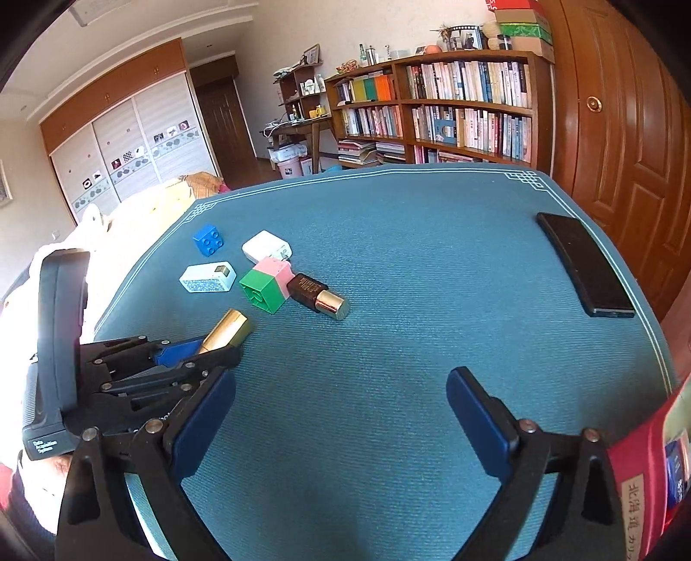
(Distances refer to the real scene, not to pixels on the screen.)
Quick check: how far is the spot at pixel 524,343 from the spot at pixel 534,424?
Roughly 0.121 m.
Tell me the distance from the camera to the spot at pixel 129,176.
Roughly 2.460 m.
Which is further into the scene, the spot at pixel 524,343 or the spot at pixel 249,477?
The spot at pixel 524,343.
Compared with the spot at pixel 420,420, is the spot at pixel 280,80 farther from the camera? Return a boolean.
True
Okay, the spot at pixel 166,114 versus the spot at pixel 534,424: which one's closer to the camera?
The spot at pixel 534,424.
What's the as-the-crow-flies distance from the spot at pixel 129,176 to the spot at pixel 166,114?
Roughly 0.963 m.
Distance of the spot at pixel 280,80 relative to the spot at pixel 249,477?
Roughly 3.218 m.
